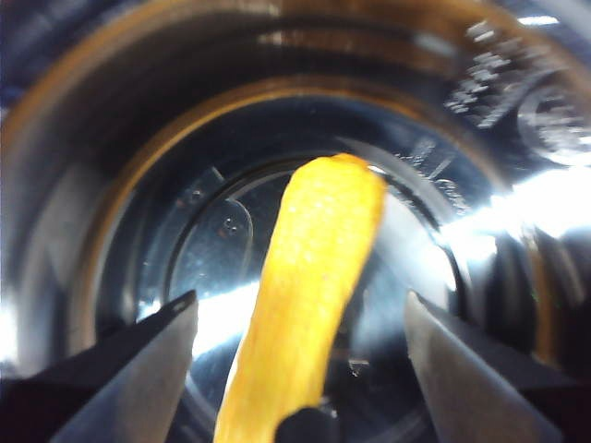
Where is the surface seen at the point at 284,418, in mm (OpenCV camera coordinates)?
(-6, 62, 130)

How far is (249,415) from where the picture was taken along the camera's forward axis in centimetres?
13.2

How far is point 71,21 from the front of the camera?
0.360 feet

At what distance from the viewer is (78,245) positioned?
0.146 metres

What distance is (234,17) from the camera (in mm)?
128

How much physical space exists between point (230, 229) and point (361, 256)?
0.077m

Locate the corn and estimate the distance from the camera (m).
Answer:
(310, 287), 0.138 m

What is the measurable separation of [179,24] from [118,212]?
0.073m

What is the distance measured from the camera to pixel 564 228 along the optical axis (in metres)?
0.138

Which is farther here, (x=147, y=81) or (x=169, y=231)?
(x=169, y=231)

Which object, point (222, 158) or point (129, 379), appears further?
point (222, 158)

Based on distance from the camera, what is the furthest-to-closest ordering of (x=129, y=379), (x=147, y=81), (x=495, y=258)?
(x=495, y=258) → (x=147, y=81) → (x=129, y=379)

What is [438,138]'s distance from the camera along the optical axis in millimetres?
162

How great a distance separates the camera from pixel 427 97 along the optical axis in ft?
0.482

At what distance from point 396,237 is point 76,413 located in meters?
0.153

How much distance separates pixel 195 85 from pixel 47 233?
2.69 inches

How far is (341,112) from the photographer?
0.550 ft

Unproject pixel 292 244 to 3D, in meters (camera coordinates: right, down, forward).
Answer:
(-0.004, 0.008, 0.141)
